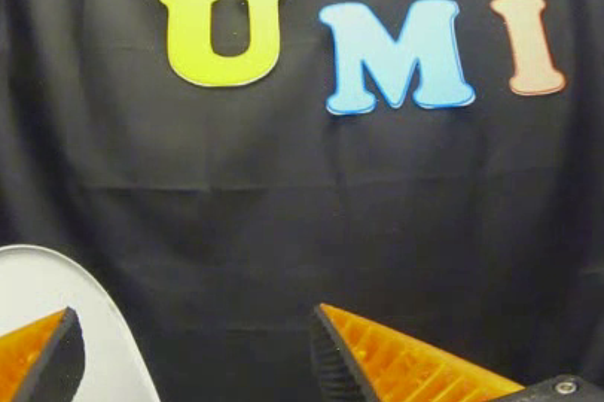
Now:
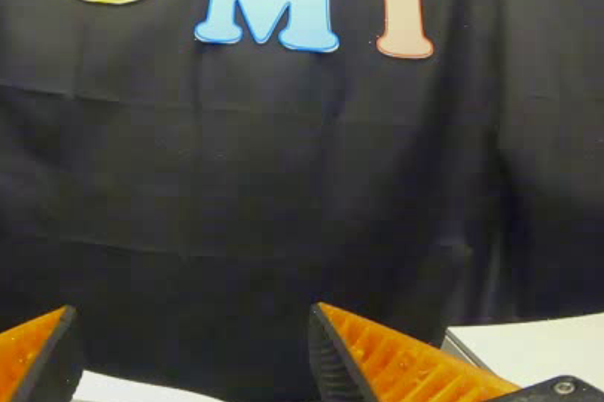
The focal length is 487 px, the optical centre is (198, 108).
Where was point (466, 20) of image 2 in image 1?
[588, 42]
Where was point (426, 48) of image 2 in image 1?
[557, 81]
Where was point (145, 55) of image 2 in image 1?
[277, 136]
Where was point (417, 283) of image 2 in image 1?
[564, 319]
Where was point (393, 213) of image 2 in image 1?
[546, 259]
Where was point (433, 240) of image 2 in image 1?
[584, 278]
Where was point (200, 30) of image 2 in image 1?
[332, 103]
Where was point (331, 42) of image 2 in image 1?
[466, 94]
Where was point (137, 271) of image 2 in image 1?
[297, 352]
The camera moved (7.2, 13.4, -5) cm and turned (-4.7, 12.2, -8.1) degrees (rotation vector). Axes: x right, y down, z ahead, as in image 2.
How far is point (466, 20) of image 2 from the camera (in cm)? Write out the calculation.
Same point in image 1: (588, 42)
Lens distortion: too large to triangulate
Depth by eye ≈ 118.4 cm
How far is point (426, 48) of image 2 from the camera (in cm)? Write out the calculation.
Same point in image 1: (557, 81)
Lens distortion: too large to triangulate
Depth by eye ≈ 119.0 cm
